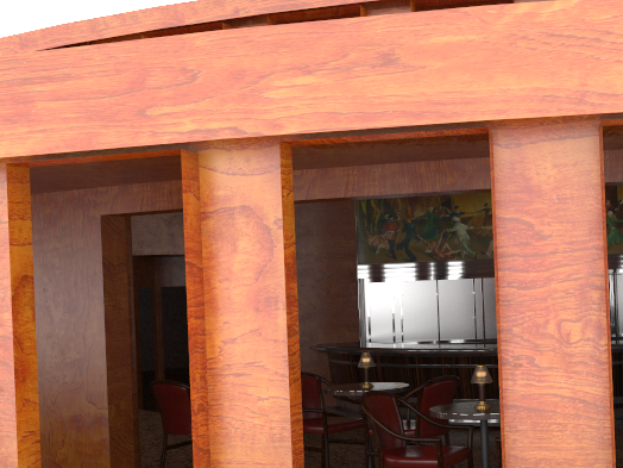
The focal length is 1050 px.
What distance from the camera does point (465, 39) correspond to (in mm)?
4008

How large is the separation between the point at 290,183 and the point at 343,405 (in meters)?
11.4

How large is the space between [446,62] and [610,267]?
12.4 metres

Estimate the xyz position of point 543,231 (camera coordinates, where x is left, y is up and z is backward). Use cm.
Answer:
(-92, 1, -412)

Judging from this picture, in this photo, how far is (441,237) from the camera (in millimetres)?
16002

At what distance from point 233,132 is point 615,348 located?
9392 mm

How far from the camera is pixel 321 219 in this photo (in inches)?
627

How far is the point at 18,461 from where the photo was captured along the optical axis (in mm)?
4626

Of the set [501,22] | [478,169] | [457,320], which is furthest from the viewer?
[457,320]

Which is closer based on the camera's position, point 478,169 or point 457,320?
point 478,169

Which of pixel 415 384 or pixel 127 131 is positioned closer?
pixel 127 131

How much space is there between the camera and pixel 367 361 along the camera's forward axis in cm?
779

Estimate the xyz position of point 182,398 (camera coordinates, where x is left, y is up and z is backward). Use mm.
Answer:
(978, -1251, -8079)

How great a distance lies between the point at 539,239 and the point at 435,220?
11.9 meters

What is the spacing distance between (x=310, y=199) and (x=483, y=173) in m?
1.16

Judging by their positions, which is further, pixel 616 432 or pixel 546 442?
pixel 616 432

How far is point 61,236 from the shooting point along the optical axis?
7901 millimetres

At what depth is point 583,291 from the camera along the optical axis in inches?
160

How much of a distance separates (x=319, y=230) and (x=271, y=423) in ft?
37.9

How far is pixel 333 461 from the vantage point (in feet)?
29.1

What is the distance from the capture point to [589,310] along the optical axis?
407cm

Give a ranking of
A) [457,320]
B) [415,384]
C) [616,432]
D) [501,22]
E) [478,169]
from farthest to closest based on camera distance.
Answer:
[457,320] > [415,384] > [616,432] > [478,169] > [501,22]

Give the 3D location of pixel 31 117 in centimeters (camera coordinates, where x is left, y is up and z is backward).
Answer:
(117, 49, -458)
